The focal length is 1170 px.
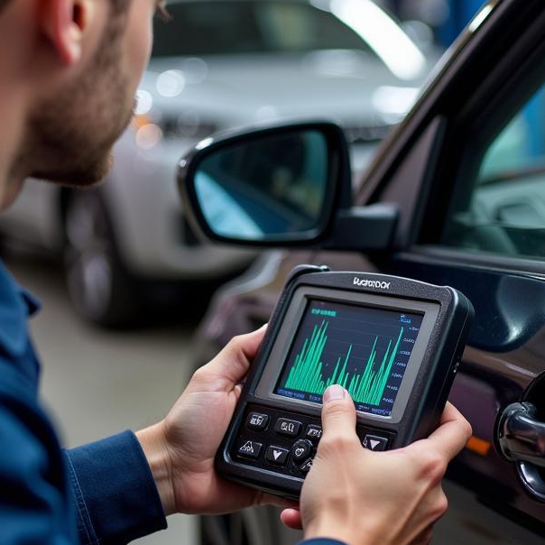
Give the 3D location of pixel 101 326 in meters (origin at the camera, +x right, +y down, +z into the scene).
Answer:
(-0.75, 0.24, 5.19)

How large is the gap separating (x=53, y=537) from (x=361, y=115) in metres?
4.02

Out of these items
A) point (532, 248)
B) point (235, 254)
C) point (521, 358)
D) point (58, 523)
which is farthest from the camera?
point (235, 254)

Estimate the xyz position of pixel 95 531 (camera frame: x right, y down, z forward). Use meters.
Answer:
(-0.18, 0.27, 1.22)

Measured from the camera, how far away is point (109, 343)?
198 inches

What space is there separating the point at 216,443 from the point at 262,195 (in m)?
0.64

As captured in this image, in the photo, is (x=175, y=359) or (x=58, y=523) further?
(x=175, y=359)

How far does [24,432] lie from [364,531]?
293mm

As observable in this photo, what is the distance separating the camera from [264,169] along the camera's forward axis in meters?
1.84

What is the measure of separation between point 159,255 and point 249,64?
4.06 ft

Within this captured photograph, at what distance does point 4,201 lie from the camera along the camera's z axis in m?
1.00

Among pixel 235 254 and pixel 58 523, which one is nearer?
pixel 58 523

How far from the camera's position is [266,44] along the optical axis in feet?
18.7

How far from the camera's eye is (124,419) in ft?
13.2

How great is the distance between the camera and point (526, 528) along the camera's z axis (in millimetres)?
1077

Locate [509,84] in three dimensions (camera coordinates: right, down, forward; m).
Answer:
(0.29, -0.23, 1.42)

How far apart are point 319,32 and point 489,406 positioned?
492 cm

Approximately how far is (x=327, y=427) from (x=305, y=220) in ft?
2.63

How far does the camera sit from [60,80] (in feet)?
3.03

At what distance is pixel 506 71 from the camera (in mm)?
1398

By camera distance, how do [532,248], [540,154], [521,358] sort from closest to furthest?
[521,358], [532,248], [540,154]

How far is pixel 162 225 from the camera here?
14.8 ft

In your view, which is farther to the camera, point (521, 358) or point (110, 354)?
point (110, 354)
